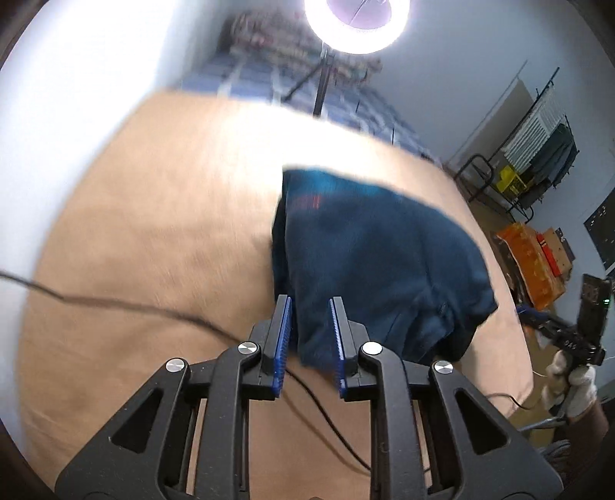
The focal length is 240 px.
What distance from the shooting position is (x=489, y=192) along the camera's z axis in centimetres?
219.4

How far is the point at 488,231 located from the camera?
1719mm

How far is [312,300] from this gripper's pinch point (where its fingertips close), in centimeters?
5.6

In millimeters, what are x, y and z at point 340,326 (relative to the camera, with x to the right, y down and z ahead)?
(14, 32, 92)

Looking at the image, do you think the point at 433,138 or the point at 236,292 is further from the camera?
the point at 433,138

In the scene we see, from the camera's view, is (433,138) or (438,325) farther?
(433,138)

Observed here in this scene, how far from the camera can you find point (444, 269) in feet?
0.74

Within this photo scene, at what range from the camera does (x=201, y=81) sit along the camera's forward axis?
0.49 meters

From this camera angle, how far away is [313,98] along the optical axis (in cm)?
69.0

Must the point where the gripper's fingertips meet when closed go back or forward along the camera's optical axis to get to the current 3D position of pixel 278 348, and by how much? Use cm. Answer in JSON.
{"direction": "back", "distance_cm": 5.2}

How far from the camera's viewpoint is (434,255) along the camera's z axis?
0.23 metres

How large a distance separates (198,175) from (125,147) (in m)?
0.15

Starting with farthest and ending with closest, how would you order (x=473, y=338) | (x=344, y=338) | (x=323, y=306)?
(x=473, y=338) > (x=323, y=306) > (x=344, y=338)

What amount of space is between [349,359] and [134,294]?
0.688ft

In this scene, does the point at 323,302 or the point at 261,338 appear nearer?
the point at 261,338

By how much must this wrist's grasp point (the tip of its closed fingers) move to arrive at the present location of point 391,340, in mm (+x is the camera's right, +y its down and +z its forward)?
(76, 48, 61)

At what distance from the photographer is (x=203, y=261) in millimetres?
233

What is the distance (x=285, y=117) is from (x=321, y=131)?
0.303 ft

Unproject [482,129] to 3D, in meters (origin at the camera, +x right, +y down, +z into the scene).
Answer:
(1.910, -1.288, 1.800)

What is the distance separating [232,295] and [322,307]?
0.317ft

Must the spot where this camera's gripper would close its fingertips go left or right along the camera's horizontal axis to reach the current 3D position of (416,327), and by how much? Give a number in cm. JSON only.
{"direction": "right", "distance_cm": 10.7}

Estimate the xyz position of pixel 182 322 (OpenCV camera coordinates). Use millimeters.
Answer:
(-115, 69, 190)

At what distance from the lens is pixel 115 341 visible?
149mm

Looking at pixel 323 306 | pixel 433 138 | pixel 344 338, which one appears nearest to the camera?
pixel 344 338

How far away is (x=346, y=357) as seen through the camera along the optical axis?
0.07 meters

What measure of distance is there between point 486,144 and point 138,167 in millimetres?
3049

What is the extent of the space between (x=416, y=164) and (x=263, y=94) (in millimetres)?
518
